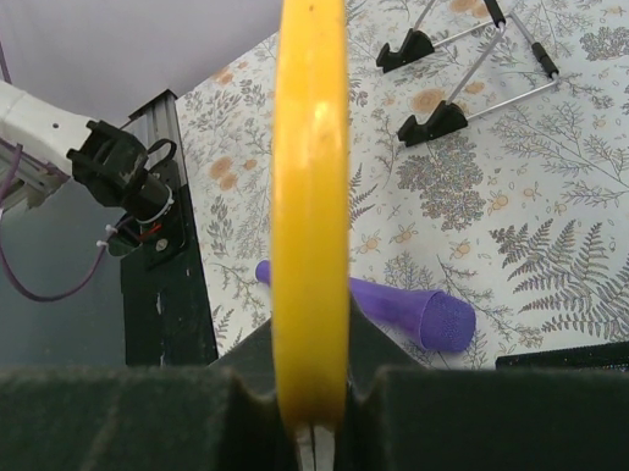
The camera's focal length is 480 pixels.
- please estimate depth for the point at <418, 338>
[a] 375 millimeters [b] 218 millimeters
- a
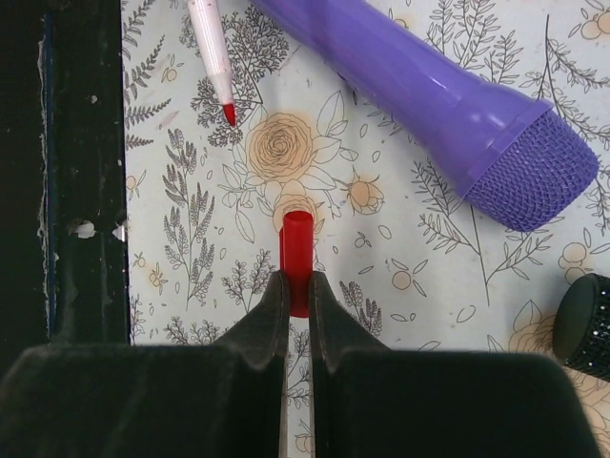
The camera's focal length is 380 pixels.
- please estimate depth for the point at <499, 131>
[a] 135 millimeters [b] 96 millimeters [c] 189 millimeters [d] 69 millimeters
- a
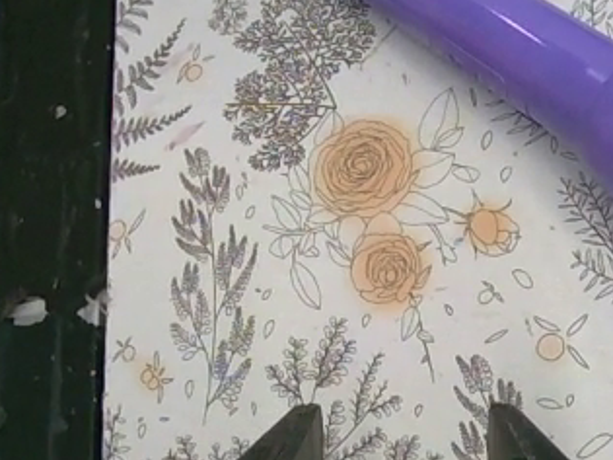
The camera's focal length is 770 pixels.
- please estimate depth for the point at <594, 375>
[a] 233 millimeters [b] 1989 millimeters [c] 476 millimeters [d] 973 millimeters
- a
